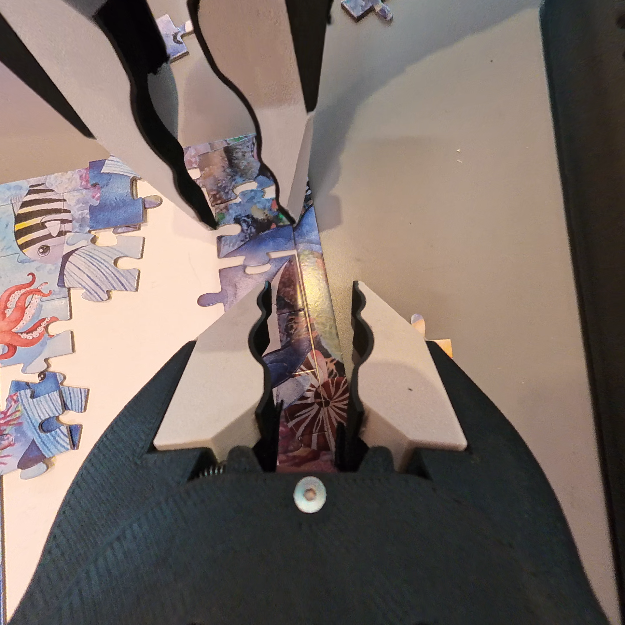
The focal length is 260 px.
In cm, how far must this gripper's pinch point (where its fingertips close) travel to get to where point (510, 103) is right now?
16.9

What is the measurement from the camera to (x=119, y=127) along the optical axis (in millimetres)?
95

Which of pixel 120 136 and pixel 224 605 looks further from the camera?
pixel 120 136

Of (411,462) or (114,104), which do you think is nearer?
(411,462)

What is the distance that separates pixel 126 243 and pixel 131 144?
0.079m

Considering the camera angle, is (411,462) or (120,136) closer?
(411,462)

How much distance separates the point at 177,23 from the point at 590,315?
1.035 ft

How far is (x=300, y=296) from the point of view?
154mm

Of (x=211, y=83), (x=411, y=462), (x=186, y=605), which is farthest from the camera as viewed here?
(x=211, y=83)

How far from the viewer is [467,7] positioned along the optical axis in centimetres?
17.2

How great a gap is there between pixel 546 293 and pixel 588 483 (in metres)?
0.101

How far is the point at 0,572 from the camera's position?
143 millimetres

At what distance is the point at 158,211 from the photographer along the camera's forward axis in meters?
0.164

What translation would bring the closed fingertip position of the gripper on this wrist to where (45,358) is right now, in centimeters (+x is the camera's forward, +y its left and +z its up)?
(0.4, 15.9, -4.3)

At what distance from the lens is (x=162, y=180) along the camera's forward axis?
116mm

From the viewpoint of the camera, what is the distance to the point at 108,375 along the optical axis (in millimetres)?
153

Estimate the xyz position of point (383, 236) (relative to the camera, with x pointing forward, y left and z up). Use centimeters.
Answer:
(15.7, -4.3, 4.6)

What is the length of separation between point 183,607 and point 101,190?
21.1cm

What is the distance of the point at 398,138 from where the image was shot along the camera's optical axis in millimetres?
164

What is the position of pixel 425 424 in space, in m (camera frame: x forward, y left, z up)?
(0.065, -0.028, -0.028)

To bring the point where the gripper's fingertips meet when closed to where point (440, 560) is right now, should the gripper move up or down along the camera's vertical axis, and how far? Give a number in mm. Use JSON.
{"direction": "down", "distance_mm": 55}

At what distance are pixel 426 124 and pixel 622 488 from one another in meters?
0.222

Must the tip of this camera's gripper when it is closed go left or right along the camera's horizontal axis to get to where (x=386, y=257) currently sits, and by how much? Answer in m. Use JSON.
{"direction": "right", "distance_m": 0.044}

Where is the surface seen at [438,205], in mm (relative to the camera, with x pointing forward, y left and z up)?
(157, -76, 64)

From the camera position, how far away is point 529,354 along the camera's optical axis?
0.476ft

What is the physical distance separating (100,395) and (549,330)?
258 mm

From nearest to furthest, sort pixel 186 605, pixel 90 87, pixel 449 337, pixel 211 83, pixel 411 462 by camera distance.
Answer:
pixel 186 605
pixel 411 462
pixel 90 87
pixel 449 337
pixel 211 83
